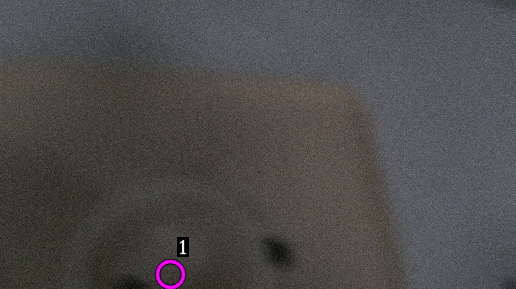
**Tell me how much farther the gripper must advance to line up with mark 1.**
roughly 0.149 m

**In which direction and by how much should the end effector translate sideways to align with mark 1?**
left 0.081 m

